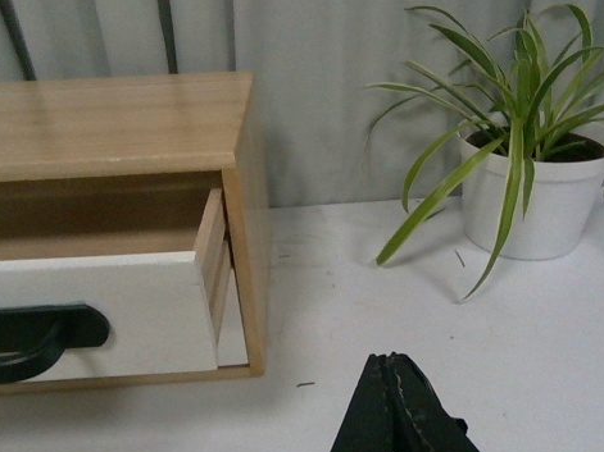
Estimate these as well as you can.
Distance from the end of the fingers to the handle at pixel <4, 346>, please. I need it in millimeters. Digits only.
223
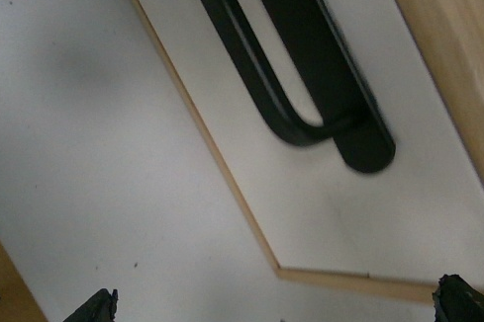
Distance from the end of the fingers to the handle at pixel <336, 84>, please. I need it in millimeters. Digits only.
97
